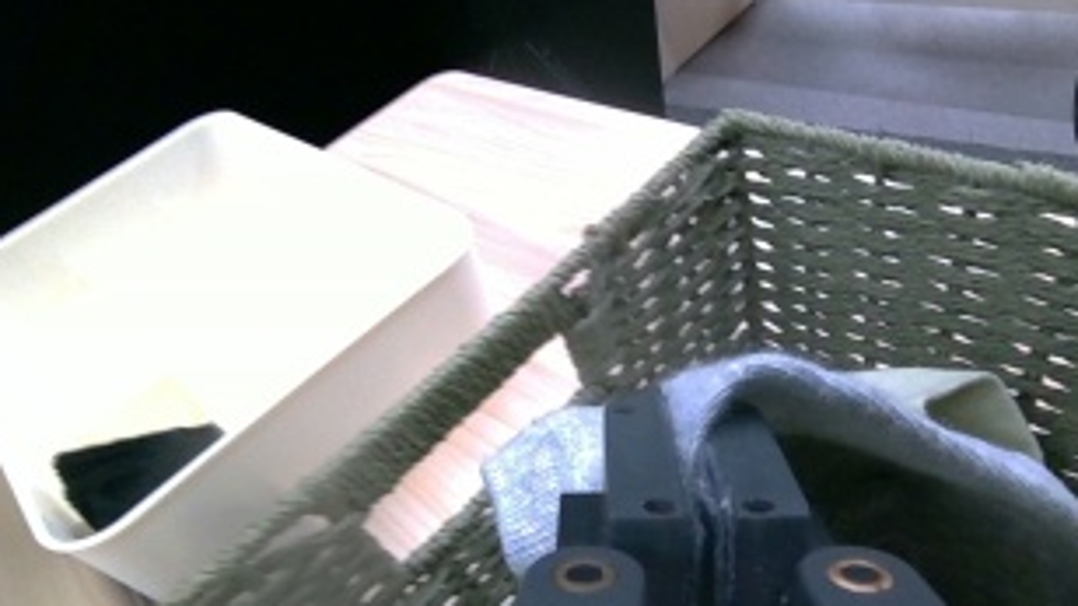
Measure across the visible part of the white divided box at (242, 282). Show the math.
Physical size ≈ 20.2 cm
Edges: (8, 475), (373, 175)
Apparent size = sqrt((373 - 8)^2 + (475 - 175)^2) = 472 px
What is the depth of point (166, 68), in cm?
95.9
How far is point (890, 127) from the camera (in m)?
1.530
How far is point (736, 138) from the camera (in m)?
0.249
